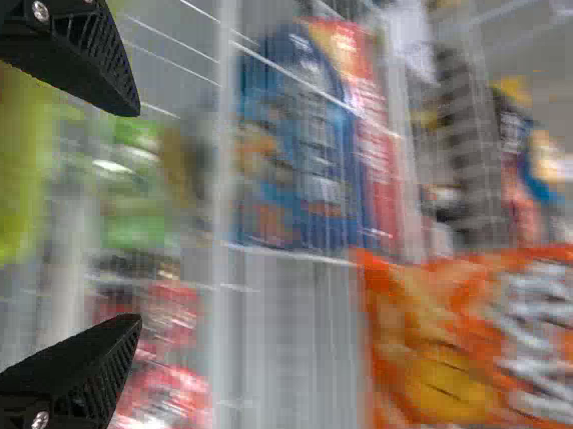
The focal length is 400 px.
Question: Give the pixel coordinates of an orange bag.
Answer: (x=472, y=346)

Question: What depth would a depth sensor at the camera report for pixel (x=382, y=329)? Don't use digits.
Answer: thirty-two centimetres

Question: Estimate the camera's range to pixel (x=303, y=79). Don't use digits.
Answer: forty-four centimetres

